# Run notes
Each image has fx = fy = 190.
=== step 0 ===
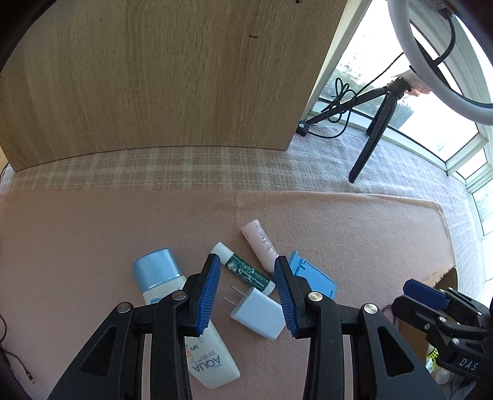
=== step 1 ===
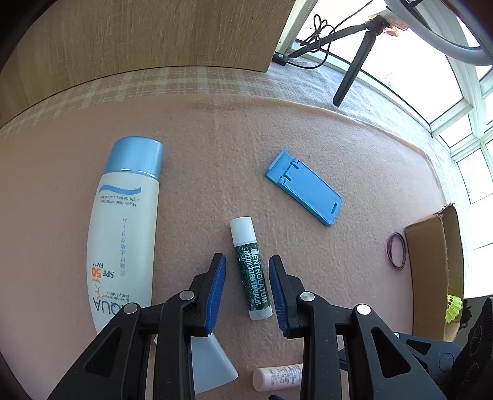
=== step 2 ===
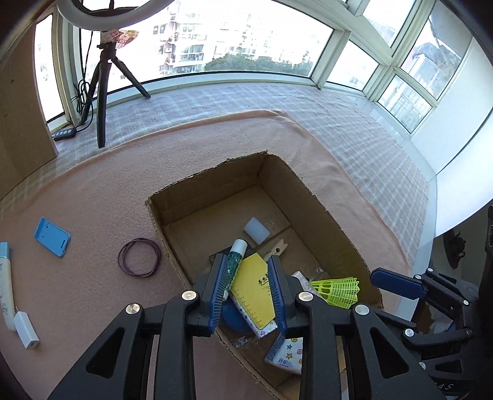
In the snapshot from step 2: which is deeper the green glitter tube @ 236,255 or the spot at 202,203 Farther: the spot at 202,203
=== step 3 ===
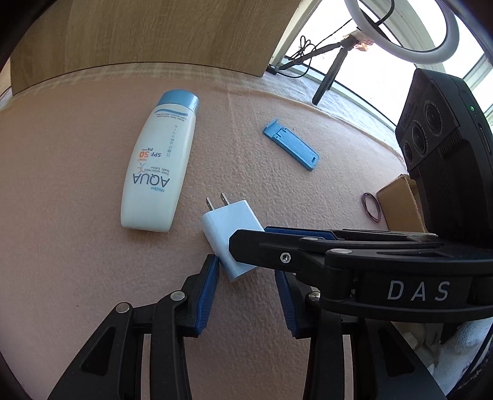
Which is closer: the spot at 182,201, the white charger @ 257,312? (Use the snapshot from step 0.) That would be the white charger @ 257,312.
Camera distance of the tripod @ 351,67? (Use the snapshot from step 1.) Depth: 0.196 m.
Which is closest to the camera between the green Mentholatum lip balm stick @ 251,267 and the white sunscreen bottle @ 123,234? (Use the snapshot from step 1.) The closer one is the white sunscreen bottle.
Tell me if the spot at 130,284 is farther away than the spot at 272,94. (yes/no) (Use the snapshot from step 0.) No.
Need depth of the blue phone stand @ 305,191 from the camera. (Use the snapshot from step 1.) 0.158 m or so.
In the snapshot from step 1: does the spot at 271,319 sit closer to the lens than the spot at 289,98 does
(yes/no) Yes.
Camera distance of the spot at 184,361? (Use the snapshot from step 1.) Roughly 0.046 m from the viewpoint.
